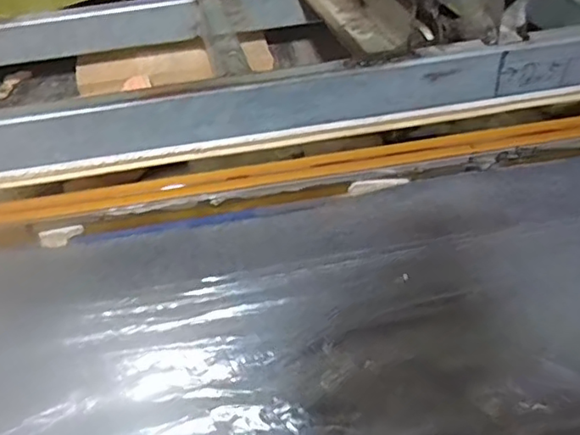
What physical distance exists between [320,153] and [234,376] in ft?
0.61

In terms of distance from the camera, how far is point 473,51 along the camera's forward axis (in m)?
0.42

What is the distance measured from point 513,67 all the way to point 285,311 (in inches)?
9.28

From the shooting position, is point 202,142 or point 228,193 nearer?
point 202,142

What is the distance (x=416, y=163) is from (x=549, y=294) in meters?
0.13

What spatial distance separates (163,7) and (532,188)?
13.74 inches

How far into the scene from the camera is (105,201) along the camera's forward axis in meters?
0.45

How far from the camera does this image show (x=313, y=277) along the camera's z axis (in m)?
0.46

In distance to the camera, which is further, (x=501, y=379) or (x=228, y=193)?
(x=228, y=193)

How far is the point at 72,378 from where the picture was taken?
0.40 metres

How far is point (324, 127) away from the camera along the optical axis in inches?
16.97

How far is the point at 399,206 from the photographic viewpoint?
501mm

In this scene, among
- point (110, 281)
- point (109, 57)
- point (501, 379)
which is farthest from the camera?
point (109, 57)

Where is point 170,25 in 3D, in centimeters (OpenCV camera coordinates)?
(-11.1, -17.8, 53.1)

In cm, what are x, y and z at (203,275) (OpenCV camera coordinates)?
(-6.8, 4.4, 46.1)

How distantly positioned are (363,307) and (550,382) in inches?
4.86

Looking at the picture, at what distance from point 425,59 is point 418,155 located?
0.10 m

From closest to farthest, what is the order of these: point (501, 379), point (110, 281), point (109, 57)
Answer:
point (501, 379)
point (110, 281)
point (109, 57)

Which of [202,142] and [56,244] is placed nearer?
[202,142]

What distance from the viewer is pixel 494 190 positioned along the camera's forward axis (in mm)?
507

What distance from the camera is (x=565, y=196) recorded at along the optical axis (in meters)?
0.50

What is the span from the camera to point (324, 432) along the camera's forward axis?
395mm

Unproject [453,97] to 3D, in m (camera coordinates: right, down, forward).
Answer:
(0.115, -0.087, 0.441)
